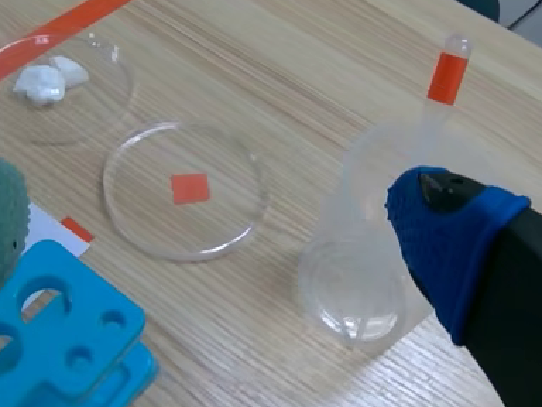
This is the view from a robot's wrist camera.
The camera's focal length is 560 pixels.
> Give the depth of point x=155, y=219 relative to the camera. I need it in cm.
approximately 29.9 centimeters
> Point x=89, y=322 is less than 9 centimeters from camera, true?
no
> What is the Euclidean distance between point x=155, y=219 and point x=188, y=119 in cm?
approximately 7.6 centimeters
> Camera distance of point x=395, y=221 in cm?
approximately 12.7 centimeters
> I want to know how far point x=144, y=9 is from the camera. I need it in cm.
approximately 39.0 centimeters
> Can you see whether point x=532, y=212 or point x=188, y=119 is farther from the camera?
point x=188, y=119
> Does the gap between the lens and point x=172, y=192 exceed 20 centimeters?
yes
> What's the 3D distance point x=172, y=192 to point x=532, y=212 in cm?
approximately 23.9 centimeters
